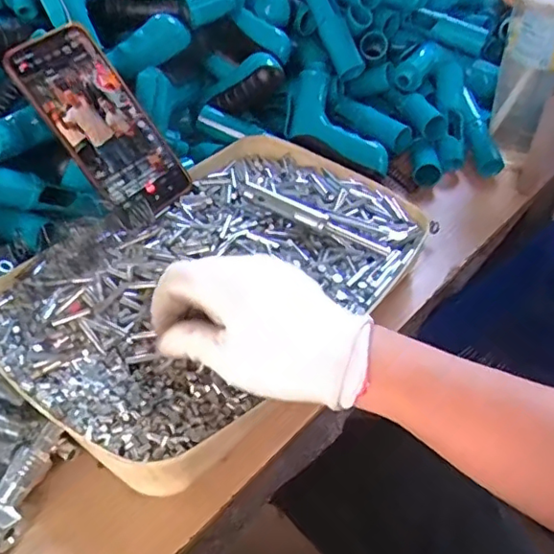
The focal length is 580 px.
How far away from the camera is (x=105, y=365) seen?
1.208ft

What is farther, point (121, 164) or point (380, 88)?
point (380, 88)

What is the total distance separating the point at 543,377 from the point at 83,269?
79.7cm

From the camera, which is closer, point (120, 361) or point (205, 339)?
point (205, 339)

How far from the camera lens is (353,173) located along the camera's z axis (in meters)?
0.549

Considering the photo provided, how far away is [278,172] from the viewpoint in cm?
57.2

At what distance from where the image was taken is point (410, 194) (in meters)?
0.624

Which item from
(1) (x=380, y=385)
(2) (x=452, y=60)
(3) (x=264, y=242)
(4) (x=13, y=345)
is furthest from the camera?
(2) (x=452, y=60)

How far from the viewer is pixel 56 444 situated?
0.372 metres

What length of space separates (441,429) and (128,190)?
32.1cm

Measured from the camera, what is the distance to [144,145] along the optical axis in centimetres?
50.5

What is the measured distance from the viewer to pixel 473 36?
2.237 ft

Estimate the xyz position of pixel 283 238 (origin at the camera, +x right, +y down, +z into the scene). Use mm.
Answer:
(5, -32, 481)

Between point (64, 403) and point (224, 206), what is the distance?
0.787ft

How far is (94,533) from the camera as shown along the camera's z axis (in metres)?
0.345

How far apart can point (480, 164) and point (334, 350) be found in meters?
0.399

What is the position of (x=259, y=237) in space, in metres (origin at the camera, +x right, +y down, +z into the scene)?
(-0.015, -0.033, 0.474)

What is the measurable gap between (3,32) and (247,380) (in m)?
0.423

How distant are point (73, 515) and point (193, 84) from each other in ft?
1.397

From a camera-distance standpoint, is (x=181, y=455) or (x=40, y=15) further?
(x=40, y=15)

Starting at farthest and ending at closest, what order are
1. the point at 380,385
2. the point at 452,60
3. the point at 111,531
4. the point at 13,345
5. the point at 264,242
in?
the point at 452,60 > the point at 264,242 > the point at 13,345 > the point at 111,531 > the point at 380,385

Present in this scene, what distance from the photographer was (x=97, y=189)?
48.1cm

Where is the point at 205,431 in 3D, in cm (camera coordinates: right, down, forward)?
(-4.3, 9.2, 34.5)
